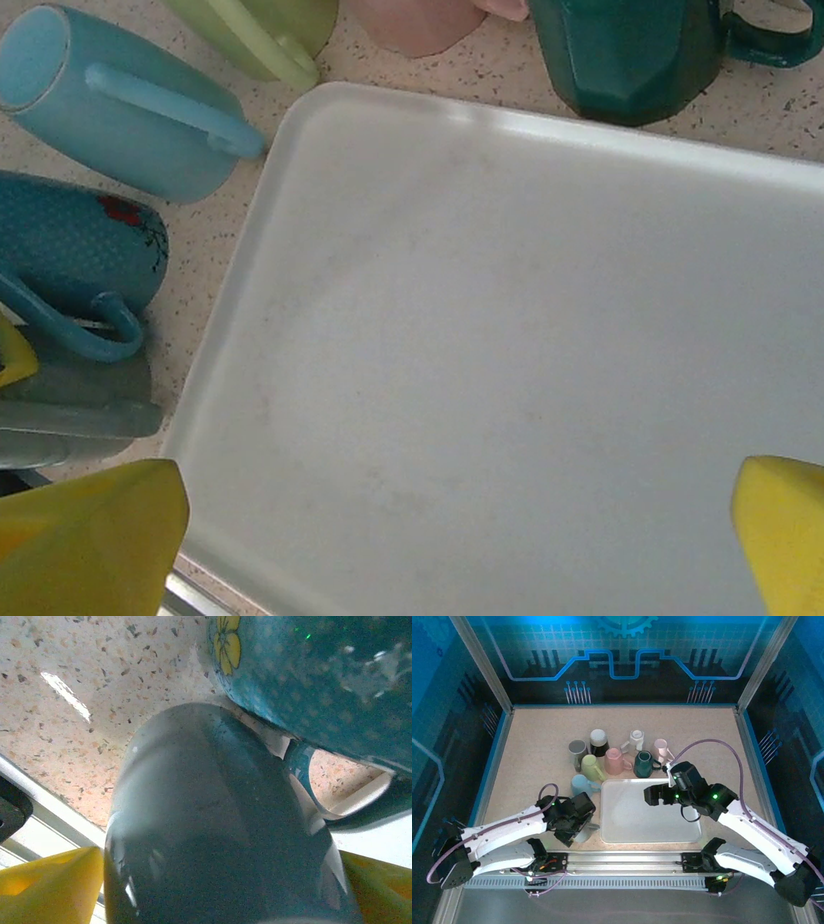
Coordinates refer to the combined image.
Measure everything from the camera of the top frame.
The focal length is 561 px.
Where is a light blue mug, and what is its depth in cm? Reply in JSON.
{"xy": [112, 96], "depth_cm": 26.8}
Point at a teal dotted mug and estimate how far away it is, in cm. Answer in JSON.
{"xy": [68, 253], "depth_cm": 29.9}
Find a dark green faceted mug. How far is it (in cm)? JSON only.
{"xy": [626, 18], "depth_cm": 19.3}
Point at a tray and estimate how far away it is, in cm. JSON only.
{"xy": [561, 302], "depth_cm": 25.7}
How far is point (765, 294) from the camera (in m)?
0.228
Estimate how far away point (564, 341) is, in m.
0.253
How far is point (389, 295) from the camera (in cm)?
28.9
